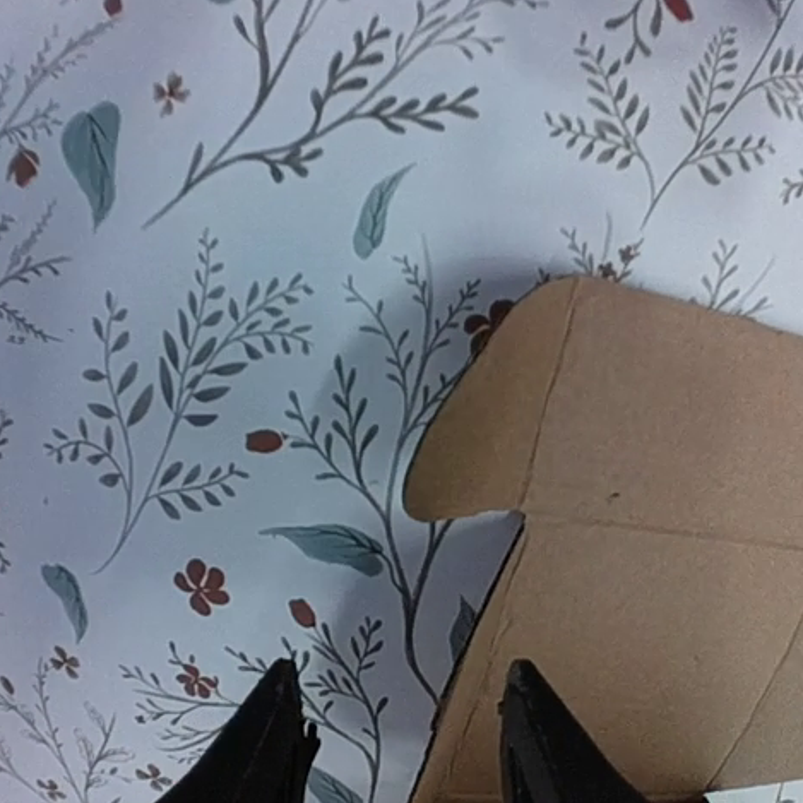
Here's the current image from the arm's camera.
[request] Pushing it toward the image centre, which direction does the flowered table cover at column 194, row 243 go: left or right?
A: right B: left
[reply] A: right
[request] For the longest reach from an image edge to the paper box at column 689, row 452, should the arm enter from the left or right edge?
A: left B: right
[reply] A: left
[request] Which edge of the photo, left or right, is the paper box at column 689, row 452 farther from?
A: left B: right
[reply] A: left
